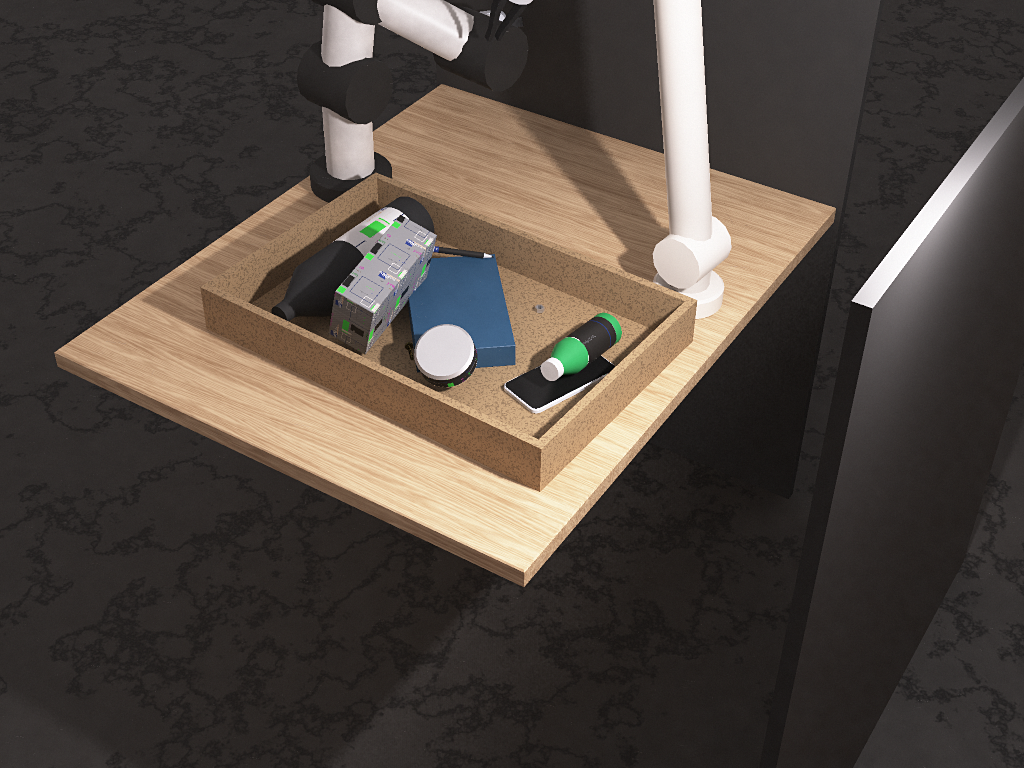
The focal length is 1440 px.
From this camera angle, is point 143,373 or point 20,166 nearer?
point 143,373

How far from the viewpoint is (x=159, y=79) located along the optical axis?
4.173m

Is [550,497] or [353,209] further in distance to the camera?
[353,209]

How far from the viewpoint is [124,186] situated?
3.717 meters

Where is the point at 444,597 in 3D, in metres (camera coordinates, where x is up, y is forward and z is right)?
(-0.389, 2.631, -0.123)

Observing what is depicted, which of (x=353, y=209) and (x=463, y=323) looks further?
(x=353, y=209)

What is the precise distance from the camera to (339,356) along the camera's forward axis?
1984 millimetres

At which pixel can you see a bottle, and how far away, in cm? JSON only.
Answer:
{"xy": [582, 346], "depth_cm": 202.1}

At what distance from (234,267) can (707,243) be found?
69.9cm

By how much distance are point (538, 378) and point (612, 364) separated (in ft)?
0.367

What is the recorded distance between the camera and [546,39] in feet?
8.407

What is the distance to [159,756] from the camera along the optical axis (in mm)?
2354

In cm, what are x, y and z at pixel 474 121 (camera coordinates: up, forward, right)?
(48.0, 264.0, -6.9)

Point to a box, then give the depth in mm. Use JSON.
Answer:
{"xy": [465, 306], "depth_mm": 2128}

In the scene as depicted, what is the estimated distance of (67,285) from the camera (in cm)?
337.4

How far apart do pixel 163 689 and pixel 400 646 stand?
1.344 ft

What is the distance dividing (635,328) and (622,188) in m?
0.402

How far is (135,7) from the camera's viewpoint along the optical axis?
454.5 cm

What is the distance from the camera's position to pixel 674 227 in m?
2.115
